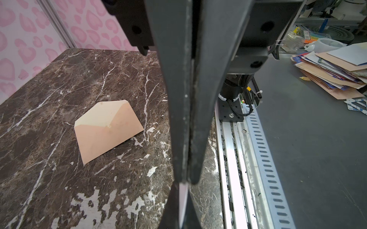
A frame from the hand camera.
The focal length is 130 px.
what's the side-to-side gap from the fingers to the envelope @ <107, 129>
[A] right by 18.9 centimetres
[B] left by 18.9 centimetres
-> B
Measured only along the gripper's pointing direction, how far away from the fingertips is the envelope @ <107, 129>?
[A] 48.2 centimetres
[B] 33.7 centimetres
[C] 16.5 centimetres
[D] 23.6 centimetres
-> D
